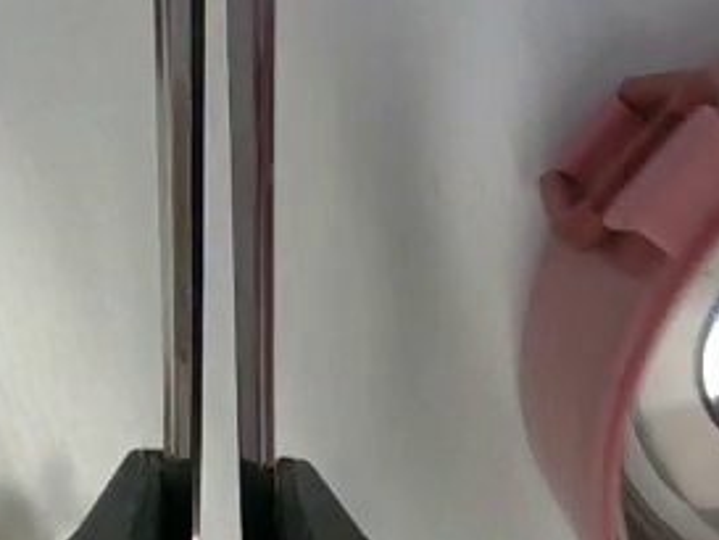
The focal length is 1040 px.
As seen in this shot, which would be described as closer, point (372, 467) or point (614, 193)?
point (614, 193)

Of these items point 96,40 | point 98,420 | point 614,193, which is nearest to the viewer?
point 614,193

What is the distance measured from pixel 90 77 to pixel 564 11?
99mm

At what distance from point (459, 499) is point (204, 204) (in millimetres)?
93

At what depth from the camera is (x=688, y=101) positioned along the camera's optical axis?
19.2cm

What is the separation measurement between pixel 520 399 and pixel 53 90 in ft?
0.412

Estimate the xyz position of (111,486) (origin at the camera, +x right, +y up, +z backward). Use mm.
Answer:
(-31, -27, -126)

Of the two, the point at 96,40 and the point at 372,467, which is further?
the point at 372,467

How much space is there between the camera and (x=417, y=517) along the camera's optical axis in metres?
0.250

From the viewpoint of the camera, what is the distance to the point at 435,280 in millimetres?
235

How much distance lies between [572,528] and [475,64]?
105 mm

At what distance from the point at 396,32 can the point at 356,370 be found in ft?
0.246

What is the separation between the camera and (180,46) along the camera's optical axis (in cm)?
21.7

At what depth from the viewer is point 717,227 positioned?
0.167 m

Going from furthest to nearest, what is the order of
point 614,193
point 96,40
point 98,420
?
point 98,420
point 96,40
point 614,193

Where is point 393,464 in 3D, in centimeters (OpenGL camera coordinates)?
(0.8, -4.6, -24.6)

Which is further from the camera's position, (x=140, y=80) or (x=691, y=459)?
(x=691, y=459)

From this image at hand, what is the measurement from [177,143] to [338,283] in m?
0.047

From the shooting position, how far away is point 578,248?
0.699ft

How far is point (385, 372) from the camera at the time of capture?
24.0 cm

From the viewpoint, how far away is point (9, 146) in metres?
0.220

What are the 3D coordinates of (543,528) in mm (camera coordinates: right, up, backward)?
(44, -63, -253)

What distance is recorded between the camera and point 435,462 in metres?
0.246
